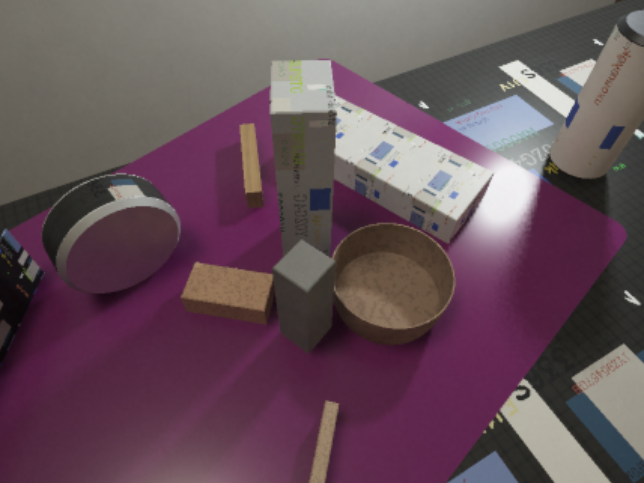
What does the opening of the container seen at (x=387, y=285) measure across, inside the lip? 8cm
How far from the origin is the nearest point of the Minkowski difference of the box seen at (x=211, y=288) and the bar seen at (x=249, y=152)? 7cm
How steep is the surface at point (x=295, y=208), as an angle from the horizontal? 90 degrees
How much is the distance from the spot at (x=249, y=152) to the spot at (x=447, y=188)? 17cm
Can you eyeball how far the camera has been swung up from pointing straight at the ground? 36 degrees
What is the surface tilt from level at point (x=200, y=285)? 0 degrees
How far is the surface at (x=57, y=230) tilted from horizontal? 43 degrees
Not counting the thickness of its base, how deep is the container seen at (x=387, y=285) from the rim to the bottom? 3cm
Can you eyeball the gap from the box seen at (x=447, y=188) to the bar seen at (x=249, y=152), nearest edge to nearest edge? 3cm
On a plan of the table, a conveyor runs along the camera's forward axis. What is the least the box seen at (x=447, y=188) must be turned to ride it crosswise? 38 degrees
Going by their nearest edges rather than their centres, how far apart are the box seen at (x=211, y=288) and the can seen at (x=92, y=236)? 2cm
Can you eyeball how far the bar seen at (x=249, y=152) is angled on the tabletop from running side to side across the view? 81 degrees
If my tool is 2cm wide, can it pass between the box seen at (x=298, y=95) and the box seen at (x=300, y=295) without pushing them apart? yes
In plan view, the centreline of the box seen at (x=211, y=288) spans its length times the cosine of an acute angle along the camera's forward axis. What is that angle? 81 degrees
